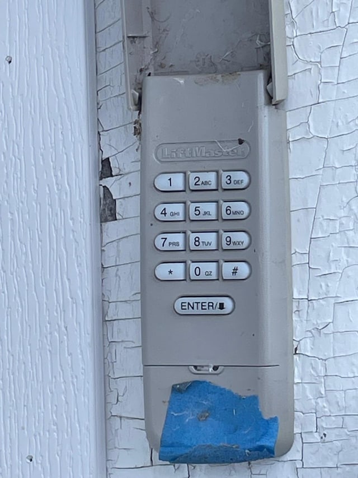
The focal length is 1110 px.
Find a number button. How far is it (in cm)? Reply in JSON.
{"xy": [170, 182], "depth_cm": 38.0}
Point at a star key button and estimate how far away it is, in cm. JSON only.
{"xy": [171, 271], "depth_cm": 37.9}
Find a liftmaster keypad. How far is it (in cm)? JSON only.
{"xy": [213, 241], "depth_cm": 37.6}
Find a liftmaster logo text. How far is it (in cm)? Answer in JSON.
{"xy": [203, 151], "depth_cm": 37.8}
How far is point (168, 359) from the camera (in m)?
0.379
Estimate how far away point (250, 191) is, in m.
0.375
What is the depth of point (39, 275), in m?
0.392
